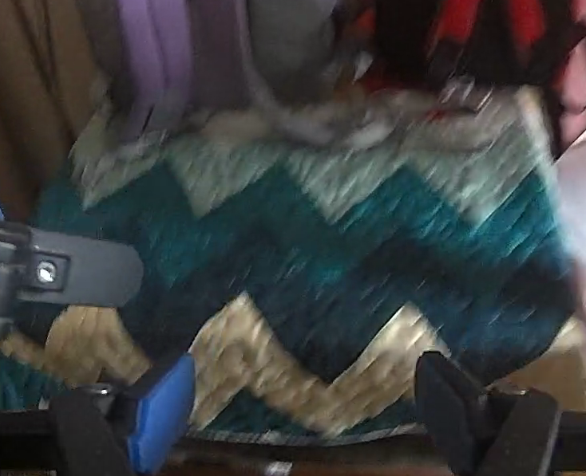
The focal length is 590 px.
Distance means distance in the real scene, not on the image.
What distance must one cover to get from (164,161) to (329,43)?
24.5cm

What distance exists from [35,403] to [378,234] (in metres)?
0.451

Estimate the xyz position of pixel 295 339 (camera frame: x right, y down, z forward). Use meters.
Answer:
(0.002, 0.087, 0.507)

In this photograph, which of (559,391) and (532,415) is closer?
(532,415)

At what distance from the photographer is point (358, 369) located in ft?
1.668

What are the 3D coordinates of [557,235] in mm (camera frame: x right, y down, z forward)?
(260, -1, 548)

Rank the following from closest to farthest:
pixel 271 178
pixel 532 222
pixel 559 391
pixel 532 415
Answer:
pixel 532 415 → pixel 559 391 → pixel 532 222 → pixel 271 178

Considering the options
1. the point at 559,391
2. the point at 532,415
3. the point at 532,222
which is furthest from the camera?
the point at 532,222

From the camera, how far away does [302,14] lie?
649 mm

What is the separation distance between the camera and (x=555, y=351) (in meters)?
0.470

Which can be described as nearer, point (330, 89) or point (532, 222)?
point (532, 222)

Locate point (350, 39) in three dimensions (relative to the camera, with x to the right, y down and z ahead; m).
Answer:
(0.068, -0.238, 0.687)

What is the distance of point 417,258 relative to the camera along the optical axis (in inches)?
21.69

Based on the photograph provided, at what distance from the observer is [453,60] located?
2.230ft

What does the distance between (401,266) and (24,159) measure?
2.656 feet

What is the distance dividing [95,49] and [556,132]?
59.4 centimetres

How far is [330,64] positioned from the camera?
706 millimetres

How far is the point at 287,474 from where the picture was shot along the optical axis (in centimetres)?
78.4

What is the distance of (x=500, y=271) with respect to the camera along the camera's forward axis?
0.527 m

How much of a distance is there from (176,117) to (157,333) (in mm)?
287

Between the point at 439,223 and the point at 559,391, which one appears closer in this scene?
the point at 559,391

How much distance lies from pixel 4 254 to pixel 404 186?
1.805ft

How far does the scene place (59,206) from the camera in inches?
26.73
